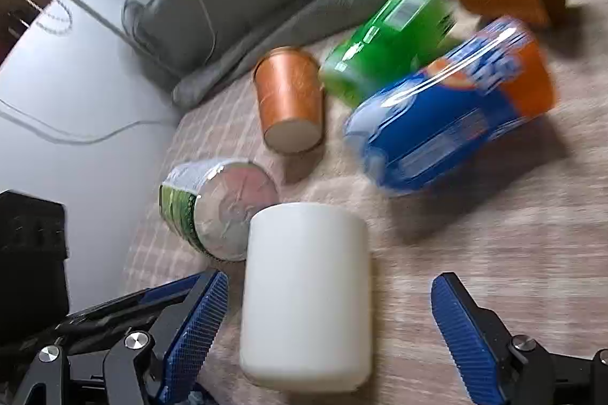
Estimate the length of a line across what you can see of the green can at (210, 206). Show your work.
Physical span ~ 7.4 cm
Edges: (189, 243), (240, 159)
Span in pixels = sqrt((240 - 189)**2 + (243 - 159)**2) = 98 px
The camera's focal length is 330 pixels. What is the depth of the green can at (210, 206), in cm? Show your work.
Distance = focal length * physical span / span in pixels = 330 * 7.4 / 98 = 24.9 cm
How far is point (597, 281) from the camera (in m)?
0.12
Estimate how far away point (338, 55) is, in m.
0.23
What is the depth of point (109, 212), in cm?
52.6
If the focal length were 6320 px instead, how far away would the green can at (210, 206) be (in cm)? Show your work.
Distance = focal length * physical span / span in pixels = 6320 * 7.4 / 98 = 477.2 cm
